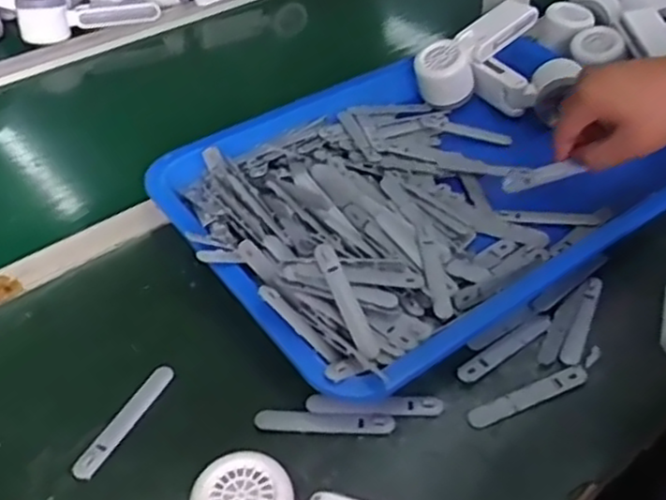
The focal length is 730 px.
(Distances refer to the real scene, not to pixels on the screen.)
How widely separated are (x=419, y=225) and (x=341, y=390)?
178mm

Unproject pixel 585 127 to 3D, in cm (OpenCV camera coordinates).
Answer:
(22.1, -10.7, 62.4)

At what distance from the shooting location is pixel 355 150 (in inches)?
27.65

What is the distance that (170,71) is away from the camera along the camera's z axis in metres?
1.031

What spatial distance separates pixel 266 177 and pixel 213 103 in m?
0.513

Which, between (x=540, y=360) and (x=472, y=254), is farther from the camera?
(x=472, y=254)

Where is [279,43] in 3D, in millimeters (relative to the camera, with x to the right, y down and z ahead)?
(-82, -316, 1106)

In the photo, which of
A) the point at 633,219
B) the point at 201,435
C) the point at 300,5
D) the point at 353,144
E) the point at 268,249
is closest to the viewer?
the point at 201,435

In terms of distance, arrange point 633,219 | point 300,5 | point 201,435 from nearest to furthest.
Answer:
point 201,435, point 633,219, point 300,5

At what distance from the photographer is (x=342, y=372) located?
0.493 meters

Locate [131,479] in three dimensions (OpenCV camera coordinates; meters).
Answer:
(-0.132, 0.151, 0.487)

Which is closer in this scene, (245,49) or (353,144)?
(353,144)

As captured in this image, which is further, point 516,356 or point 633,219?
point 633,219

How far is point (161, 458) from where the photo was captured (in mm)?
499

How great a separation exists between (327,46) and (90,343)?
0.714 m

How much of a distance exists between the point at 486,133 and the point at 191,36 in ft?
1.581

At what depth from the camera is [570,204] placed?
656 mm

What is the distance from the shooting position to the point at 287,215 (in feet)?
1.963

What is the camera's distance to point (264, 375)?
1.782 ft

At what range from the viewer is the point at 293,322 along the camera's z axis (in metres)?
0.526

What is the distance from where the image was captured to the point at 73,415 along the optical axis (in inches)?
20.41

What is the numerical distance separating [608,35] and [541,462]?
52.6 centimetres

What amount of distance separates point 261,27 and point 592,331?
71.6 cm
